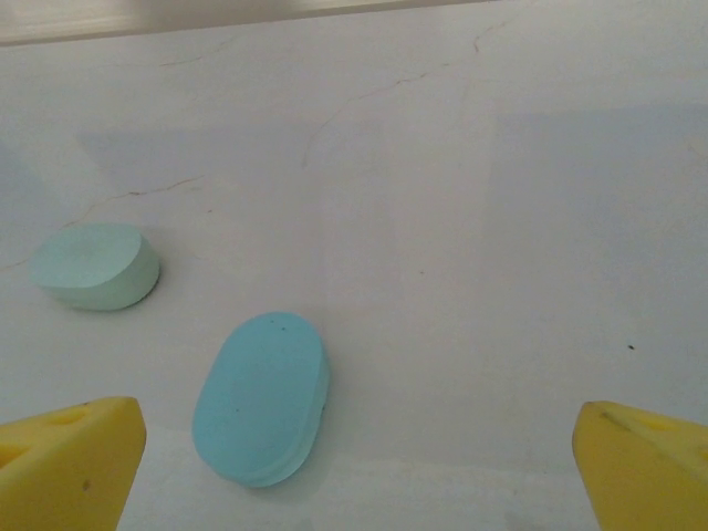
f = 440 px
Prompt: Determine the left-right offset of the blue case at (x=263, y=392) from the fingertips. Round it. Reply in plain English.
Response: 0.03 m to the left or so.

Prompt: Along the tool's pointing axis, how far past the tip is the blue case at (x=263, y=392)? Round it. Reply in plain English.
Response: 0.04 m or so.

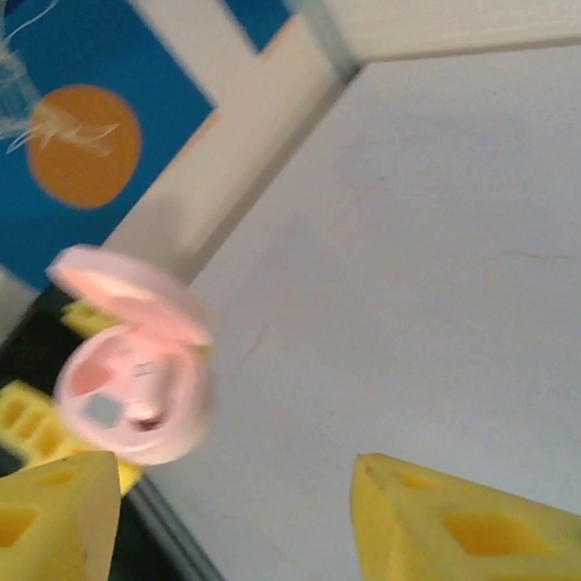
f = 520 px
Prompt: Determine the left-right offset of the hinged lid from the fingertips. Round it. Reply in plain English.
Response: 0.04 m to the left or so.

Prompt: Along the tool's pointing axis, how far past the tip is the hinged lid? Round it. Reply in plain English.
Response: 0.08 m or so.

